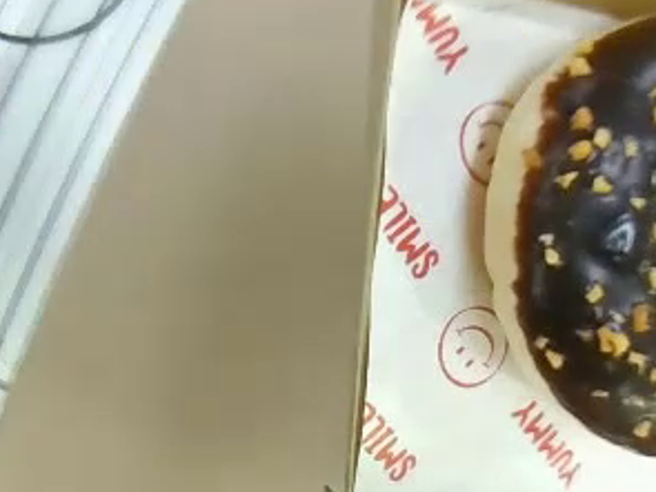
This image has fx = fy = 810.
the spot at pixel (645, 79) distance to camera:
13.5 centimeters.
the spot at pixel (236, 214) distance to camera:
35.7 centimeters.
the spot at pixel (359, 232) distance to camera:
36.4 centimeters.
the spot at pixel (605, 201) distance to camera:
13.2 centimeters.
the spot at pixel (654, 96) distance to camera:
13.5 centimeters.
